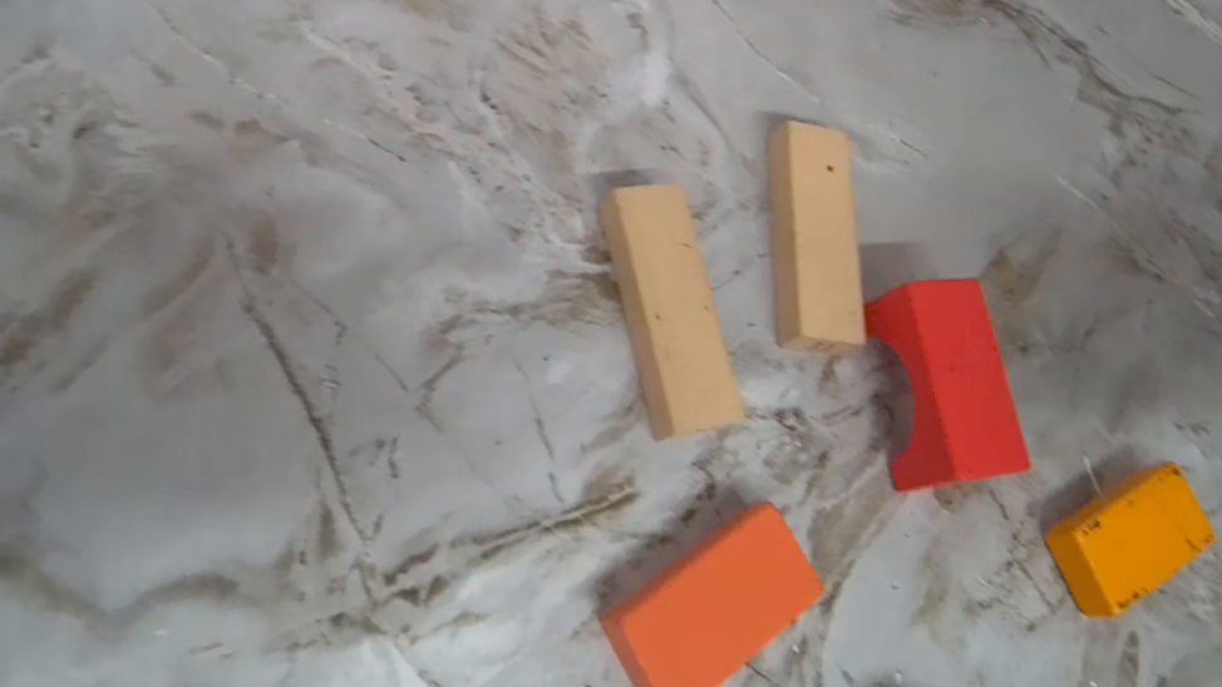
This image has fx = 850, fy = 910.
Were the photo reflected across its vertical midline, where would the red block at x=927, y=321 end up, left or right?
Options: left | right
left

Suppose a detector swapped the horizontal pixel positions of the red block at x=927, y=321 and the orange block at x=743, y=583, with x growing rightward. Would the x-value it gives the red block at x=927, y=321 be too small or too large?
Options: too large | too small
too small

